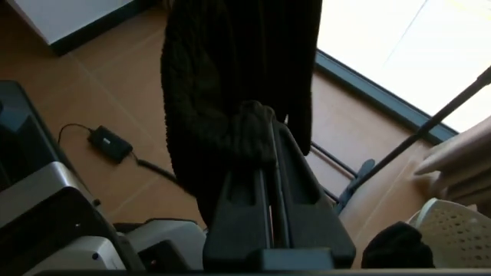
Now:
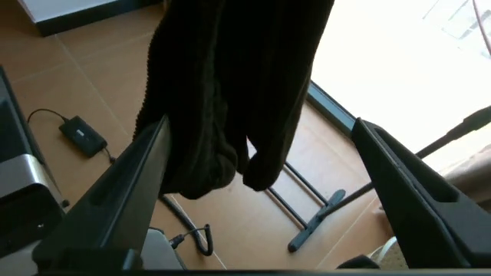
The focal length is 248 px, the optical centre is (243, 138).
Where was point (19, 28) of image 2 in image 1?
[37, 53]
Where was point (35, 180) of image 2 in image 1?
[66, 183]
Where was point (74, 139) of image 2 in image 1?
[101, 148]
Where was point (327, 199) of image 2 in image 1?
[357, 171]
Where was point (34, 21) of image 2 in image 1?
[49, 43]
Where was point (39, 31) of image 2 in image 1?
[54, 52]
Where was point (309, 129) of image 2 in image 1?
[326, 102]
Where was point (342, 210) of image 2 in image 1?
[374, 180]
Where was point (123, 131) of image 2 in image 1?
[145, 133]
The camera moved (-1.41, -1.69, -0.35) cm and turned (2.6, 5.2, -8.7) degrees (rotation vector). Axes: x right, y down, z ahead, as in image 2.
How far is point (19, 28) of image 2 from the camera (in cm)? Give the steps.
In image 1: (37, 53)
Lens distortion: small
With the camera's turn undone = (37, 53) rotated by (-2.6, -5.2, 8.7) degrees = (16, 25)
Shift in x = 16 − 19 = -3 px, too small to triangulate
Depth ≈ 145.2 cm
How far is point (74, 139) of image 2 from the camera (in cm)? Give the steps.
In image 1: (101, 148)
Lens distortion: small
With the camera's turn undone = (101, 148) rotated by (-2.6, -5.2, 8.7) degrees = (69, 135)
Shift in x = 69 − 74 = -5 px, too small to triangulate
Depth ≈ 114.7 cm
